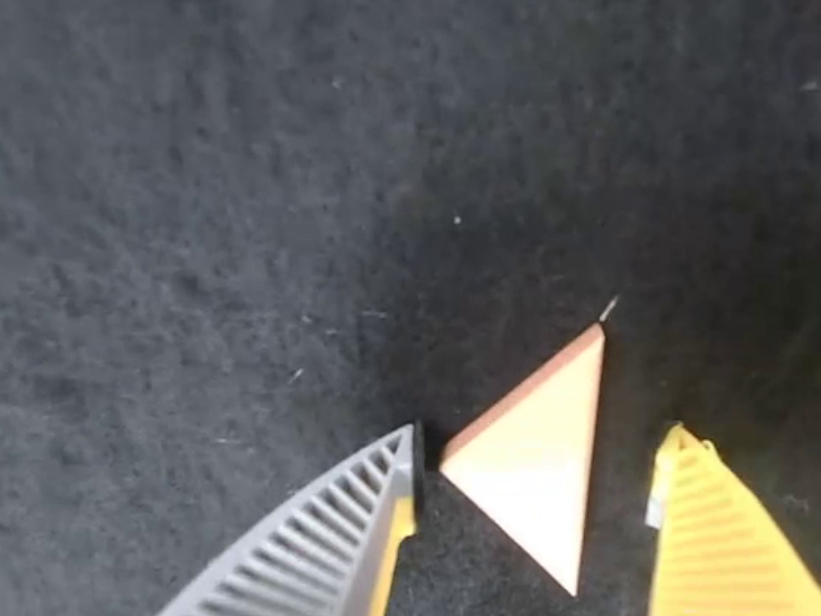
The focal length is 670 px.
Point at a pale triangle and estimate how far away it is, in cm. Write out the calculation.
Position in the image: (534, 456)
Edges: (446, 444), (590, 460)
Size in the image = √((590 − 446)² + (460 − 444)²) = 145 px
True size ≈ 2.4 cm
Depth = focal length × true size ÷ size in the image = 670 × 2.4 ÷ 145 = 11.1 cm
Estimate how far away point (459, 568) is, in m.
0.126
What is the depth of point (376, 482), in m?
0.105
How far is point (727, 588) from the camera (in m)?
0.086
